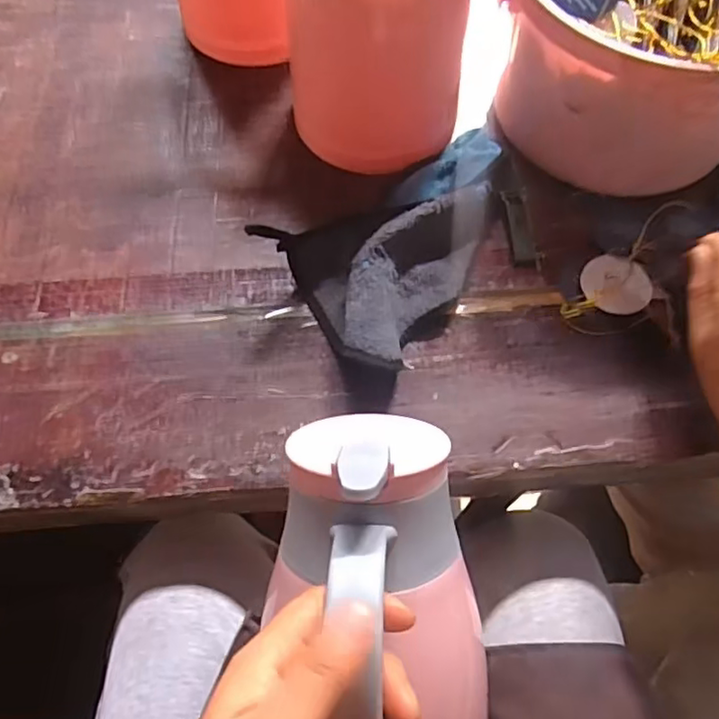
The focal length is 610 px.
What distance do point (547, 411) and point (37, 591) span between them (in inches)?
36.94

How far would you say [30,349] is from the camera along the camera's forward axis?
0.430 m

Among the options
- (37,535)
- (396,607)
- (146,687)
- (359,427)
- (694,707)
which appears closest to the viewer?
(396,607)

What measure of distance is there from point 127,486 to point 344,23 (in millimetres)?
338

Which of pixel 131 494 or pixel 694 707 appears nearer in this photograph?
pixel 131 494

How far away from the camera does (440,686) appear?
13.05 inches

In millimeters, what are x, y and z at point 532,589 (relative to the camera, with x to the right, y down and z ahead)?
(117, 156, 416)

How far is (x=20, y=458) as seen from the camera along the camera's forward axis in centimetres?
39.1

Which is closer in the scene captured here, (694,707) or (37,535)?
(694,707)

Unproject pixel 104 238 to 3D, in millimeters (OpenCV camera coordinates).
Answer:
(-196, -93, 470)

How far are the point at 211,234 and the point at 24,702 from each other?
89.2cm

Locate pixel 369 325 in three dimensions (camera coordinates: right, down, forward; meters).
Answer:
(0.007, -0.022, 0.394)

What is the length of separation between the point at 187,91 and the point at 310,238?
0.221 meters

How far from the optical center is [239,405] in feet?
1.345

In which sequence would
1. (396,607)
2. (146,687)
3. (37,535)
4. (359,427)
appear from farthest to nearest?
1. (37,535)
2. (146,687)
3. (359,427)
4. (396,607)

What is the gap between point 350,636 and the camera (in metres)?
0.228

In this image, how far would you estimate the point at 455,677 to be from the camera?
335 mm

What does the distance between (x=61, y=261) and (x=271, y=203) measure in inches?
6.49

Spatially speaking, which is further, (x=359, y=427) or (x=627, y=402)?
(x=627, y=402)

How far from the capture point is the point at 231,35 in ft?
1.766

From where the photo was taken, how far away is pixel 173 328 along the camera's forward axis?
1.434ft

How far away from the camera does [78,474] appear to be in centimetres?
38.9

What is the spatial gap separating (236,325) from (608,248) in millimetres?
282
